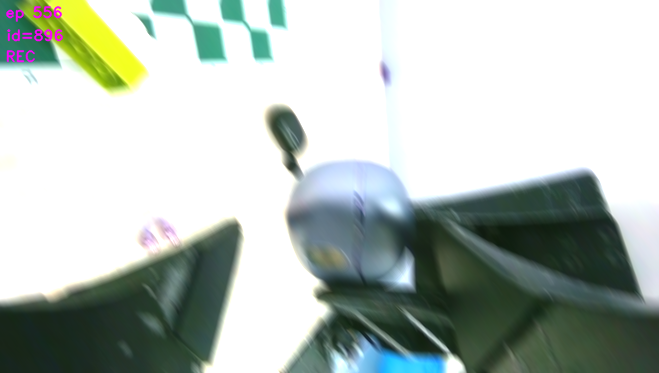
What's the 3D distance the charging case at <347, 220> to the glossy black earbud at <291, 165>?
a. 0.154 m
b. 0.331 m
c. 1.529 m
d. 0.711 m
b. 0.331 m

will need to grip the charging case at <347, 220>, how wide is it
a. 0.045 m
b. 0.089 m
a. 0.045 m

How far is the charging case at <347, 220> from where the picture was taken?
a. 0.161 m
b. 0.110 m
b. 0.110 m

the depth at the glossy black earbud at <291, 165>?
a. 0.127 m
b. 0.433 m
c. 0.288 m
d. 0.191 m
b. 0.433 m

